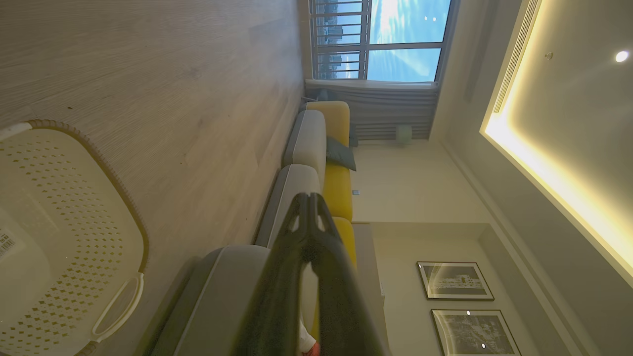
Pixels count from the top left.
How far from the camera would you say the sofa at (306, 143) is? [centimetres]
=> The depth is 228.3 centimetres.
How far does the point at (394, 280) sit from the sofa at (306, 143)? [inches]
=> Roughly 65.0 inches.
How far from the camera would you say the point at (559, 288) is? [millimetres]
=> Maybe 2081 millimetres.
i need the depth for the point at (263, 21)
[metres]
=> Roughly 1.680 metres.
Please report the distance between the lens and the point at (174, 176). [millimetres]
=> It's about 745 millimetres away.
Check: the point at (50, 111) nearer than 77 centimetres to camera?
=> yes
